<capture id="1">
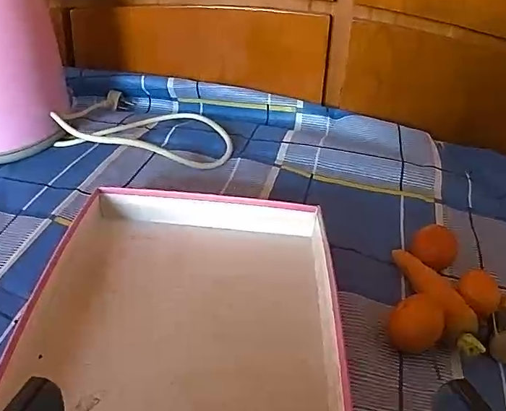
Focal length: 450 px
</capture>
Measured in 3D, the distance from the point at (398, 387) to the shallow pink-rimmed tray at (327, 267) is 9.5 cm.
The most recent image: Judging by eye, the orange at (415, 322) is 26.6 cm from the camera.
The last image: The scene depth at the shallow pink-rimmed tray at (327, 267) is 29.9 cm.
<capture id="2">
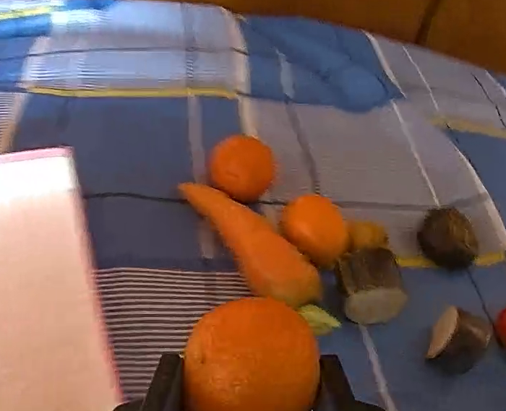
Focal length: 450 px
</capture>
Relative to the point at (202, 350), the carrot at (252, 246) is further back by 12.2 cm.
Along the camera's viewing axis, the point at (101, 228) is 23.7 cm out.
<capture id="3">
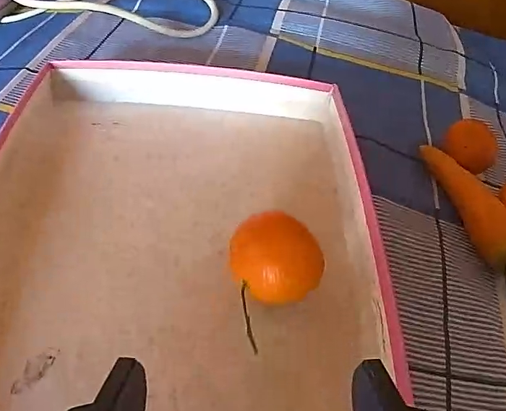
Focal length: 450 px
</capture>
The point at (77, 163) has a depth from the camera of 23.7 cm.
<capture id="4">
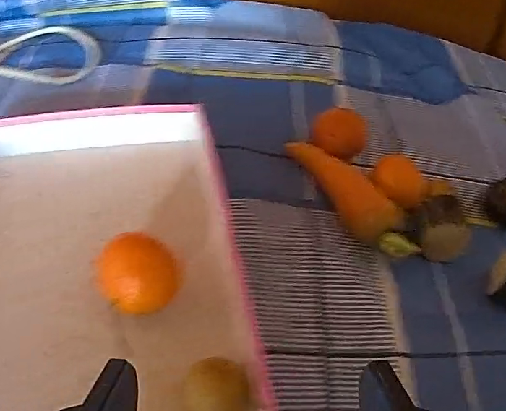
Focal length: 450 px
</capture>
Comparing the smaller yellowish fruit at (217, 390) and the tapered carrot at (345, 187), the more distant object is the tapered carrot.
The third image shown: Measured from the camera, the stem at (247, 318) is 18.9 cm away.
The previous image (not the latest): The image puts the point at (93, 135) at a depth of 25.4 cm.
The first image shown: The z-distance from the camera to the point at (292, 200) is 42.2 cm.
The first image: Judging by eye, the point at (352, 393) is 24.7 cm from the camera.
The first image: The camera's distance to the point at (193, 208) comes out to 36.4 cm.
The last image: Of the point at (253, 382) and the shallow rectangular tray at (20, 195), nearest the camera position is the point at (253, 382).
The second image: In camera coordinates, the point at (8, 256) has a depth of 20.6 cm.
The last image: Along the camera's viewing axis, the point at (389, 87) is 40.6 cm out.
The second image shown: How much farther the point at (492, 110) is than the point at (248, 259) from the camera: 21.4 cm.
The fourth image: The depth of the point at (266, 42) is 41.7 cm.
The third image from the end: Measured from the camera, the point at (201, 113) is 32.4 cm away.
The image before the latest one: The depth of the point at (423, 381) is 18.0 cm.
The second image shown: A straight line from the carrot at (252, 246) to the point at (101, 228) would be 8.5 cm long.
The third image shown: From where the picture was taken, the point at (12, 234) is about 19.8 cm away.
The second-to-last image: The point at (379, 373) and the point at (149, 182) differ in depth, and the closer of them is the point at (379, 373).
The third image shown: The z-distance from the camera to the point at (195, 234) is 21.5 cm.
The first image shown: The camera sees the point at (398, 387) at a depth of 25.4 cm.
